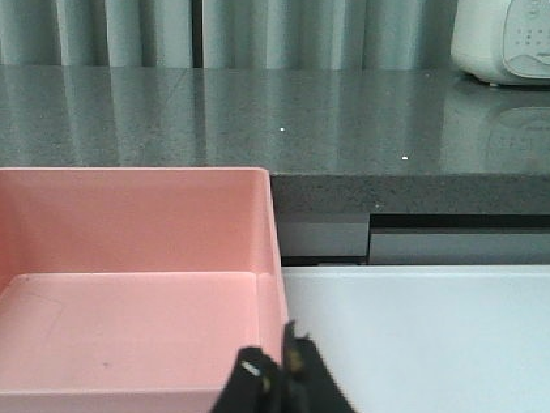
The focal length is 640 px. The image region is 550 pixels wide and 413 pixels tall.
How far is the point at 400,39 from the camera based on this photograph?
1189mm

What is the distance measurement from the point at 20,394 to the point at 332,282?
35.4 centimetres

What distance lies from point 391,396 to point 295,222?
0.213 m

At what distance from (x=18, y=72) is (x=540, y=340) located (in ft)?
2.963

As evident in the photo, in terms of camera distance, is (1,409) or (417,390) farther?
(417,390)

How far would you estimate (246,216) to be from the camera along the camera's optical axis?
576mm

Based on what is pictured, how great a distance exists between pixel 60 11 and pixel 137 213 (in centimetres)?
69.3

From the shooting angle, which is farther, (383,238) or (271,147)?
(271,147)

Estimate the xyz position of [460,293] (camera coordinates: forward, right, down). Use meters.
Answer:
(0.576, 0.165, 0.078)

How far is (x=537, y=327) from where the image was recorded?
0.524m

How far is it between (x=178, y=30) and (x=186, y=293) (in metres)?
0.706

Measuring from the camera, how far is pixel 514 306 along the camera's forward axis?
0.555m

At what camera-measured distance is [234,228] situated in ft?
1.900

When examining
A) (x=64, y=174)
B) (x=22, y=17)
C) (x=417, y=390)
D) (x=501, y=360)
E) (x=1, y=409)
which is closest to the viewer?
(x=1, y=409)

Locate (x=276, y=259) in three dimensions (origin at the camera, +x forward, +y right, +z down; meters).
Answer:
(0.393, 0.001, 0.032)

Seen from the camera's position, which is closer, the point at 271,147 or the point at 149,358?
the point at 149,358

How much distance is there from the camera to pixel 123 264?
58.5 cm

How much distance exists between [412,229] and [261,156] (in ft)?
0.533

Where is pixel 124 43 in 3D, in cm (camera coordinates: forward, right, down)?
(115.2, -26.8, -29.0)

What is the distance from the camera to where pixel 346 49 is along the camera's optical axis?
1166 millimetres

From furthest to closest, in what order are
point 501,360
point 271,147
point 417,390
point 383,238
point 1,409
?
point 271,147 → point 383,238 → point 501,360 → point 417,390 → point 1,409

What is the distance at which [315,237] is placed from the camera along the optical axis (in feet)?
2.015

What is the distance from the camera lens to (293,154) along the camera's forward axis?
0.645 metres
